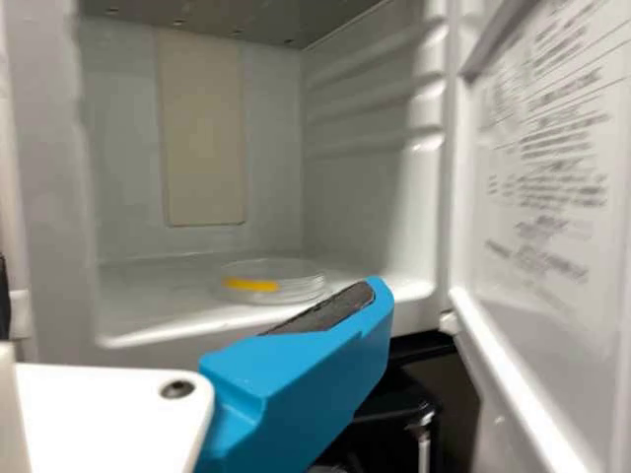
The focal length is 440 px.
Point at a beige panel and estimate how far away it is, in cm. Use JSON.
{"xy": [200, 128], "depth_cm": 52.6}
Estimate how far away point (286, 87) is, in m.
0.560
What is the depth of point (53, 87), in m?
0.228
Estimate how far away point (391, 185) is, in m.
0.431
